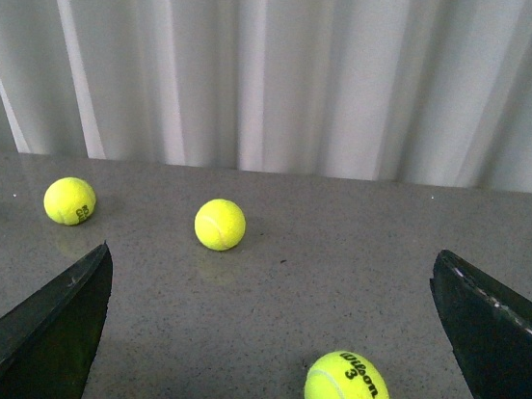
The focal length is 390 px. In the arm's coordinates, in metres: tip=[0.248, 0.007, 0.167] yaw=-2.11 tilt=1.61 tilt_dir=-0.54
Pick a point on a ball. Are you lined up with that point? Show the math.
Ball: pixel (220, 220)
Going straight down, the gripper lands: below the image
Offset right in the image ~ -0.032 m
Offset up in the image ~ 0.336 m
Image right, in the arm's axes = (cos(yaw), sin(yaw)) = (cos(-2.11), sin(-2.11)) = (-0.513, -0.858)
Image up, in the arm's axes = (-sin(yaw), cos(yaw)) = (0.858, -0.513)
Move = offset right * image right + offset up * image up = -0.032 * (-0.513, -0.858) + 0.336 * (0.858, -0.513) = (0.305, -0.145) m
New position = tip + move = (0.248, 0.007) + (0.305, -0.145) = (0.553, -0.138) m
Distance to move = sqrt(0.305**2 + (-0.145)**2) = 0.338 m
Lined up (within 0.02 m)? 0.338 >= 0.02, so no
